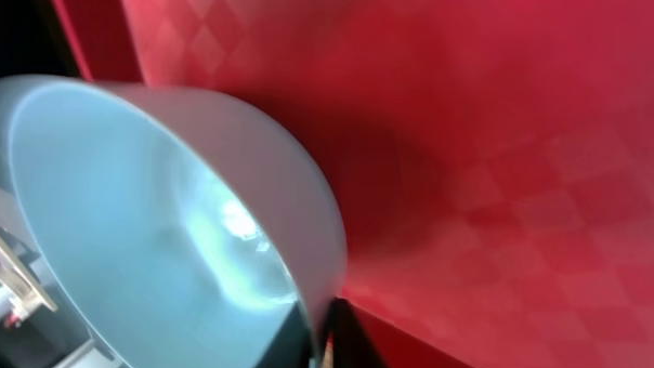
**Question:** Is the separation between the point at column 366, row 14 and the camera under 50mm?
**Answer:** no

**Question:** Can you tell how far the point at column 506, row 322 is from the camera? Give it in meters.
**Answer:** 0.112m

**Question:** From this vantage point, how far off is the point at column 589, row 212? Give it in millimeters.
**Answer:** 82mm

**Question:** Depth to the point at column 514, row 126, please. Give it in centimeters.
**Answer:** 8.0cm

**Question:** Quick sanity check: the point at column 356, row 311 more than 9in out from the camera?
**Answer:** no

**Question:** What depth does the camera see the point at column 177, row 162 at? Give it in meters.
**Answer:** 0.135m

